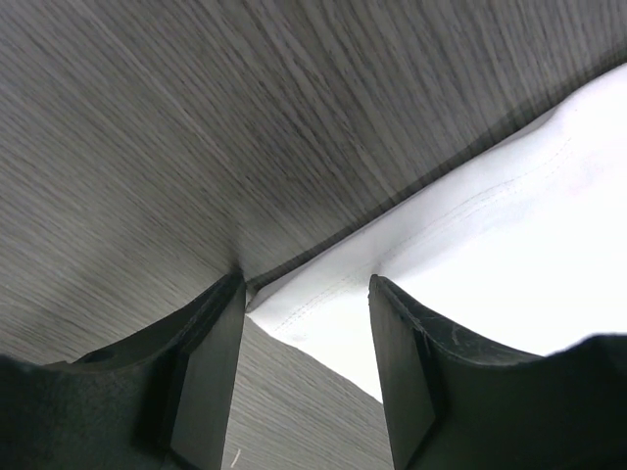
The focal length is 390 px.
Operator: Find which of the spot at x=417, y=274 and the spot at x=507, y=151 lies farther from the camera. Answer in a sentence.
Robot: For the spot at x=417, y=274 versus the spot at x=507, y=151, the deeper object is the spot at x=417, y=274.
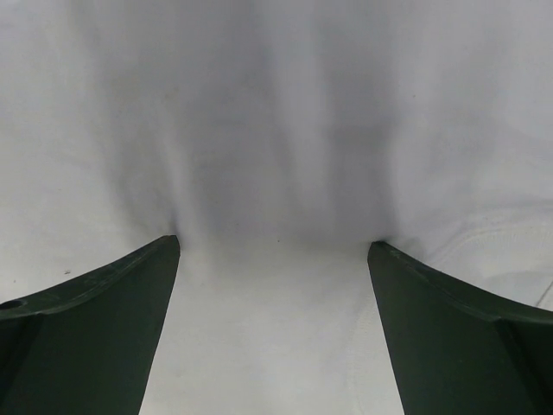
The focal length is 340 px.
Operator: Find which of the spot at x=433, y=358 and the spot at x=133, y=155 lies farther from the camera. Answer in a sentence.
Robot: For the spot at x=433, y=358 versus the spot at x=133, y=155, the deeper object is the spot at x=133, y=155.
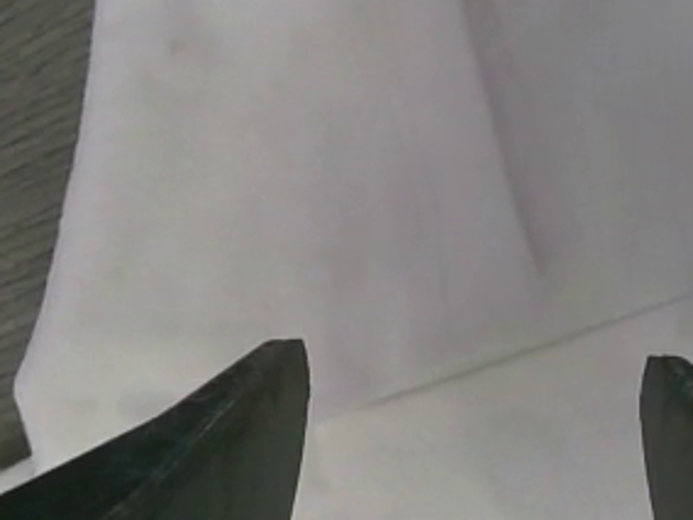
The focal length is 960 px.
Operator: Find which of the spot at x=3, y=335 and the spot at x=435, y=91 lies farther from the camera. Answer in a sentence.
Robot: For the spot at x=3, y=335 versus the spot at x=435, y=91, the deeper object is the spot at x=3, y=335.
